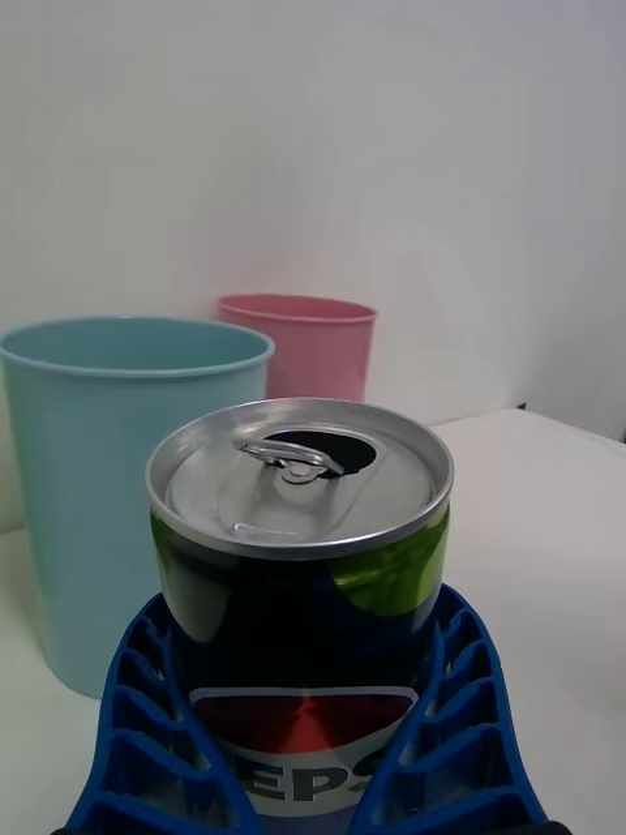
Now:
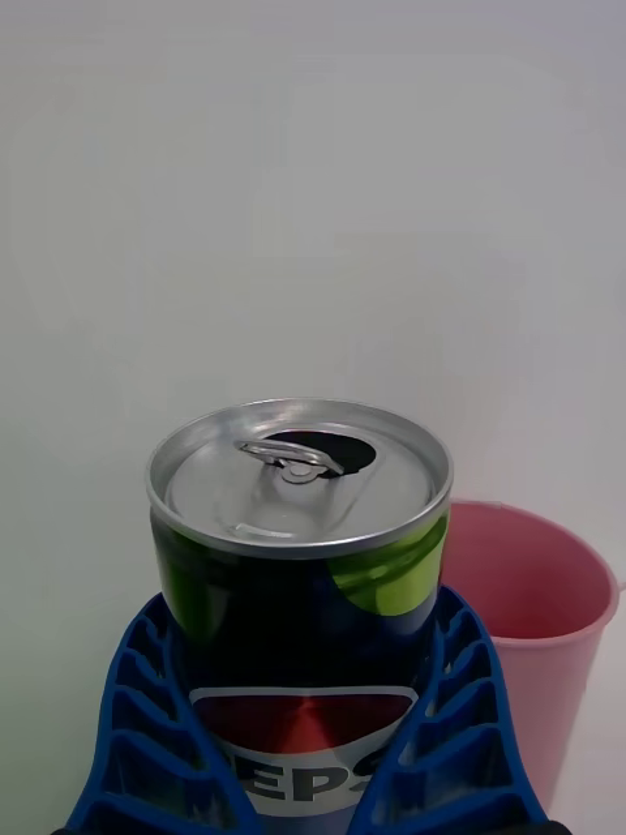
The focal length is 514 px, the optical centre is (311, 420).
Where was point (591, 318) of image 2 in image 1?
[396, 177]
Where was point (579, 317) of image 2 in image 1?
[386, 173]
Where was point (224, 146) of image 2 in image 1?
out of view
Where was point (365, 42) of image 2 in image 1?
out of view
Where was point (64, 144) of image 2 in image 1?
out of view
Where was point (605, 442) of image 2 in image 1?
[415, 283]
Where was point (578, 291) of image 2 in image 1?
[384, 152]
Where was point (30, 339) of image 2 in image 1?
out of view
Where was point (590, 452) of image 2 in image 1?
[403, 288]
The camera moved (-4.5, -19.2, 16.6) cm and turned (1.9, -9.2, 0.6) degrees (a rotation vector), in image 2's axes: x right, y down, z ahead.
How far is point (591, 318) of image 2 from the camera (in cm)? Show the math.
Same point in image 1: (396, 177)
Lens distortion: small
Without the rotation = (396, 177) rotated by (-1.9, 9.2, -0.6) degrees = (479, 187)
Shift in y = 187 - 318 = -131 px
Pixels from centre = 187 - 420 = -233 px
Depth = (focal length × move down - pixels from centre × move ahead) / shift = (514 × (-19.2) - (-233) × 16.6) / (-131) = (-9868.8 - (-3867.8)) / (-131) = -6001 / (-131) = 45.8 cm
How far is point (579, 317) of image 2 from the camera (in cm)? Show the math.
Same point in image 1: (386, 173)
Lens distortion: small
Without the rotation = (386, 173) rotated by (-1.9, 9.2, -0.6) degrees = (469, 184)
Shift in y = 184 - 317 = -133 px
Pixels from centre = 184 - 420 = -236 px
Depth = (focal length × move down - pixels from centre × move ahead) / shift = (514 × (-19.2) - (-236) × 16.6) / (-133) = (-9868.8 - (-3917.6)) / (-133) = -5951.2 / (-133) = 44.7 cm
